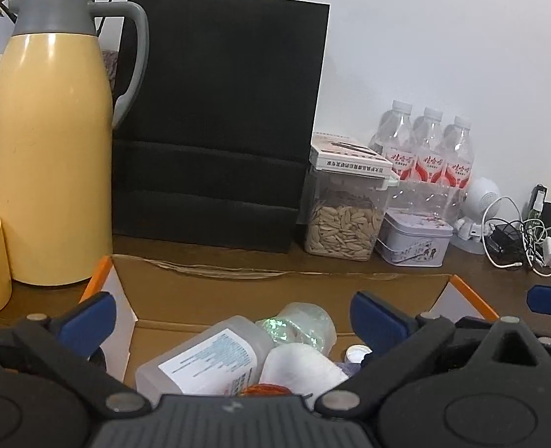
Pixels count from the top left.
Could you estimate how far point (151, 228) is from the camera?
Looks like 462 millimetres.

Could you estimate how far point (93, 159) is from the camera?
Looks like 316 millimetres.

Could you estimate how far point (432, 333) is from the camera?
Looks like 93 millimetres.

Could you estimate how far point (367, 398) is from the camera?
Looks like 64 millimetres.

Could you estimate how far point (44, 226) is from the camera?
Looks like 294 millimetres.

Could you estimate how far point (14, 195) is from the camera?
Looks like 275 millimetres.

